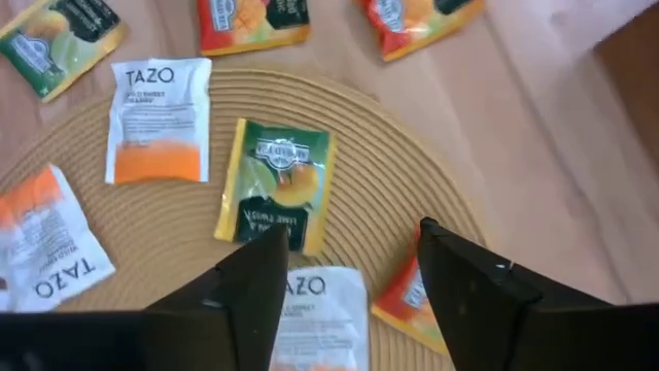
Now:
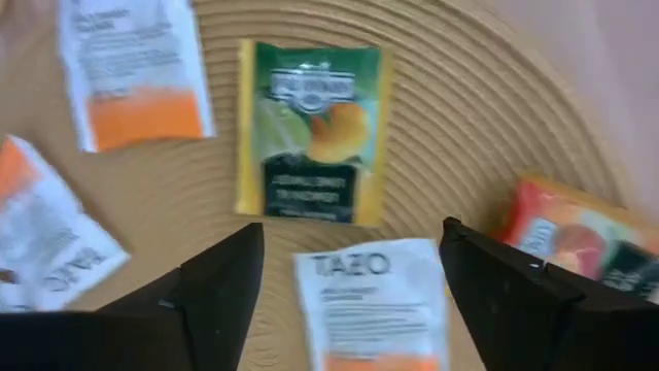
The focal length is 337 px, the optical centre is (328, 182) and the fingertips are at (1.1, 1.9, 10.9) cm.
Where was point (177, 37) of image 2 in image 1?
[195, 112]
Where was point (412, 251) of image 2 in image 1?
[343, 277]
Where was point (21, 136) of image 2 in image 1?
[57, 165]
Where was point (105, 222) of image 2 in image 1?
[102, 240]
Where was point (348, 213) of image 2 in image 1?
[297, 244]
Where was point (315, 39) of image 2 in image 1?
[287, 124]
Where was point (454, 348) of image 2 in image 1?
[372, 364]
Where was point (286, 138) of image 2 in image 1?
[260, 185]
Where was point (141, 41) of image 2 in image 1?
[169, 112]
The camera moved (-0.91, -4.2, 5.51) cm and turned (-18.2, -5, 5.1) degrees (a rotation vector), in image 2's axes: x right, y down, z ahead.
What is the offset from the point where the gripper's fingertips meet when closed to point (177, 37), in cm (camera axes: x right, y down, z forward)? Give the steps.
Match in image 1: (195, 112)
Lens distortion: small
With the camera's turn undone = (195, 112) rotated by (18.2, 5, -5.1) degrees = (203, 5)
Parallax in y = 5 − 37 = -32 px
Pixels from centre = 5 − 182 = -177 px
Depth = (focal length × move down − pixels from centre × move ahead) / parallax = (337 × (-4.2) − (-177) × 5.51) / (-32) = (-1415.4 − (-975.27)) / (-32) = -440.13 / (-32) = 13.8 cm
Right of the camera = (x − centre x) × depth / focal length = (177 − 328) × 13.8 / 337 = -6.2 cm
Down from the camera = (y − centre y) × depth / focal length = (37 − 182) × 13.8 / 337 = -5.9 cm
Offset = (right, down, depth) − fingertips = (-6.2, -5.9, 13.8) − (1.1, 1.9, 10.9) = (-7.3, -7.8, 2.9) cm
Is that point where the fingertips would close? no
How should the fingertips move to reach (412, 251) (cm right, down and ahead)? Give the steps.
Match in image 1: (343, 277)
Lens distortion: small
With the camera's turn undone = (343, 277) rotated by (18.2, 5, -5.1) degrees = (375, 165)
Parallax in y = 165 − 251 = -86 px
Pixels from centre = 165 − 182 = -17 px
Depth = (focal length × move down − pixels from centre × move ahead) / parallax = (337 × (-4.2) − (-17) × 5.51) / (-86) = (-1415.4 − (-93.67)) / (-86) = -1321.73 / (-86) = 15.4 cm
Right of the camera = (x − centre x) × depth / focal length = (412 − 328) × 15.4 / 337 = 3.8 cm
Down from the camera = (y − centre y) × depth / focal length = (251 − 182) × 15.4 / 337 = 3.2 cm
Offset = (right, down, depth) − fingertips = (3.8, 3.2, 15.4) − (1.1, 1.9, 10.9) = (2.7, 1.3, 4.5) cm
Is that point where the fingertips would close? no
